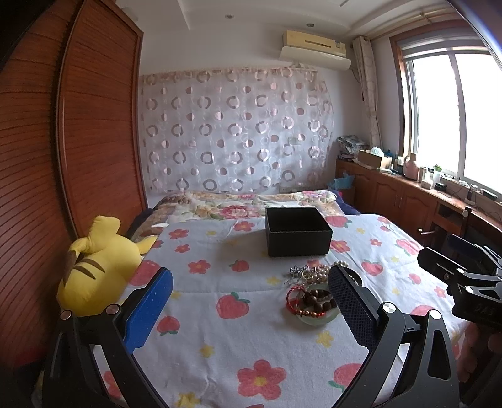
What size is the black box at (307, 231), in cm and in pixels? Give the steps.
True size ~ 13.0 cm
Edge pixels: (265, 232), (332, 231)
Apparent size = sqrt((332 - 265)**2 + (232 - 231)**2) = 67 px
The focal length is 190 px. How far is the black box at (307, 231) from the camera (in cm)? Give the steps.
Distance = focal length * true size / apparent size = 190 * 13.0 / 67 = 36.9 cm
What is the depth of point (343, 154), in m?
2.153
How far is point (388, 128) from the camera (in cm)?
163.1
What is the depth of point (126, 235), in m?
0.934
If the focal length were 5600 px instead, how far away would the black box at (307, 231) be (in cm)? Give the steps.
Distance = focal length * true size / apparent size = 5600 * 13.0 / 67 = 1086.6 cm
